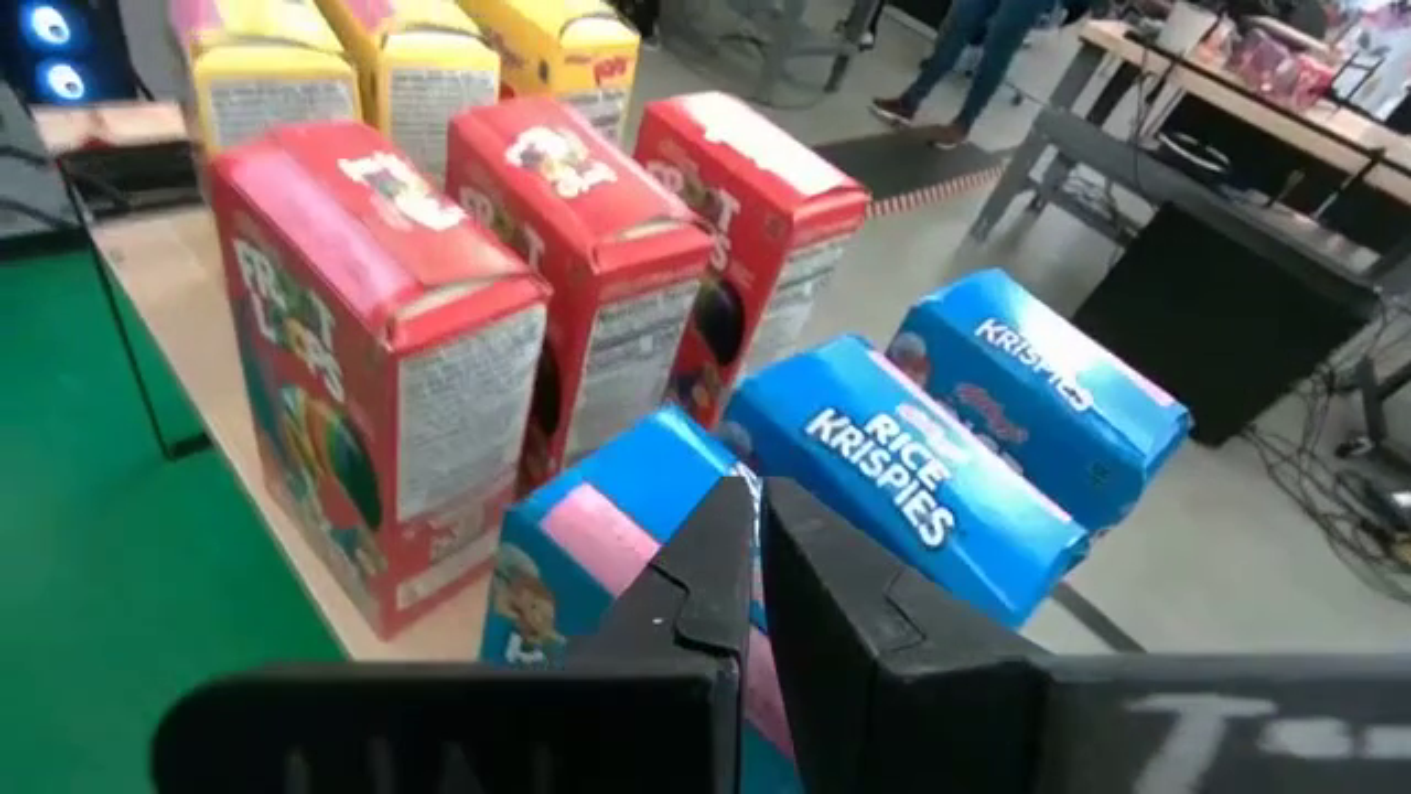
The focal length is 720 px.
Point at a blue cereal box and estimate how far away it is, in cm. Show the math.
Pixel: (1085, 426)
Edges: (930, 296), (1149, 479)
Size in pixels = √((1149 - 930)² + (479 - 296)²) = 285 px
True size ≈ 7.0 cm
Depth = focal length · true size / size in pixels = 720 · 7.0 / 285 = 17.7 cm
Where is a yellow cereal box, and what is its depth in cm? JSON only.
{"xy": [565, 43], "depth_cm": 26.0}
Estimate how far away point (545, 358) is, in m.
0.199
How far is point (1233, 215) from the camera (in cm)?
201.1
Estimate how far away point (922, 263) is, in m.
2.555
